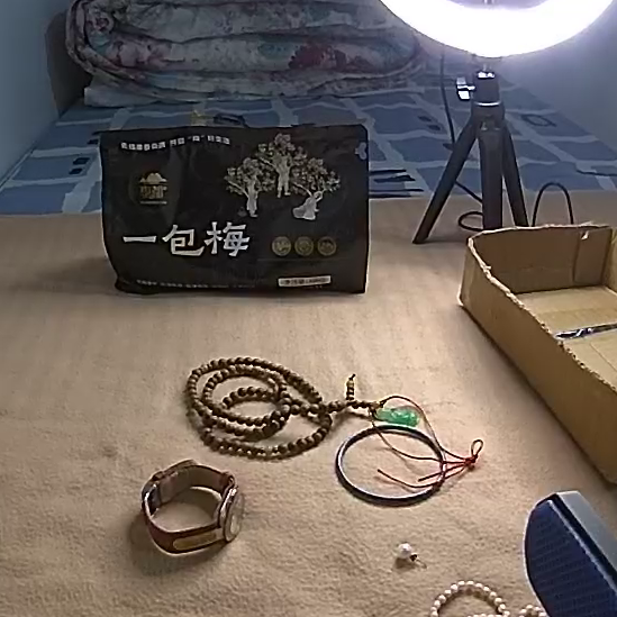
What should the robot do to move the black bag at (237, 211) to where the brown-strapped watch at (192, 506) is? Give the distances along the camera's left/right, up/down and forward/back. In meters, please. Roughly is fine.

Left 0.03 m / down 0.20 m / back 0.21 m

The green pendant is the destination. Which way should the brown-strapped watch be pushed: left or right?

Right

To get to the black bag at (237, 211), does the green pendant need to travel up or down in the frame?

Up

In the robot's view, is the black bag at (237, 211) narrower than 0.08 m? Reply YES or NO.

NO

